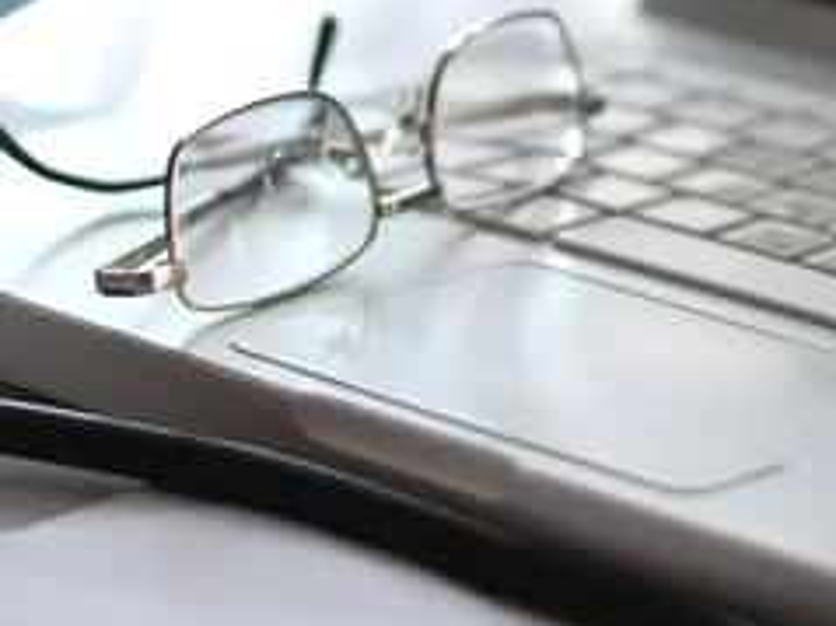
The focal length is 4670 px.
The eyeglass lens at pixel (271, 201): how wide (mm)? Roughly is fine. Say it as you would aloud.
Forty-two millimetres.
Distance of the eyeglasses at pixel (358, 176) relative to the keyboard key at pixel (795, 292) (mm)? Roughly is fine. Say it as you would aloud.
Eighty-five millimetres.
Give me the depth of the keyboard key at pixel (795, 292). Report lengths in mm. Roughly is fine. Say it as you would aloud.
Seven hundred ninety-six millimetres.
